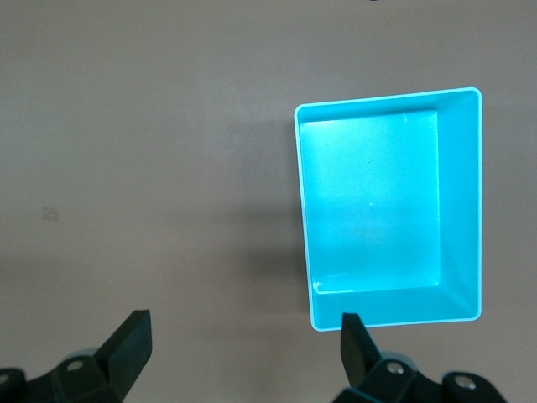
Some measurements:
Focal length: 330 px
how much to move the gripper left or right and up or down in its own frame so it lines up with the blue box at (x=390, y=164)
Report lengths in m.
Right by 0.208 m / up by 0.080 m.

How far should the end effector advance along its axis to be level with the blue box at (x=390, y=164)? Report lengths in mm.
Approx. 369 mm.

